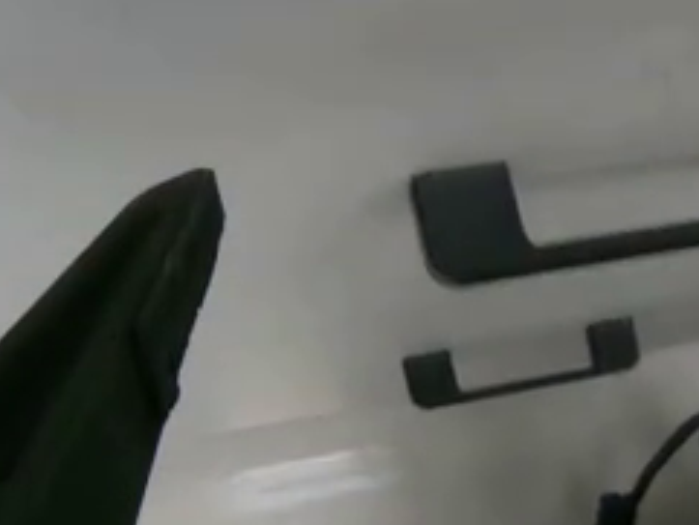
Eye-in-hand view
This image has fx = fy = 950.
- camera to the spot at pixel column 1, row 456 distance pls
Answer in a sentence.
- The camera sees the spot at pixel column 1, row 456 at a depth of 9 centimeters.
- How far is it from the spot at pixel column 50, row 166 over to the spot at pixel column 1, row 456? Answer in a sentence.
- The spot at pixel column 1, row 456 lies at a distance from the spot at pixel column 50, row 166 of about 10 centimeters.
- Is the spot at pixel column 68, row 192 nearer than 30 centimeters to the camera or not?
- Yep
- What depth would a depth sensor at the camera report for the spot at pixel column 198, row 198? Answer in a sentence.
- The spot at pixel column 198, row 198 sits 13 centimeters from the camera.
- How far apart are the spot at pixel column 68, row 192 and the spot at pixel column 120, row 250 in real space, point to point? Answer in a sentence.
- The real-world distance between the spot at pixel column 68, row 192 and the spot at pixel column 120, row 250 is approximately 8 centimeters.
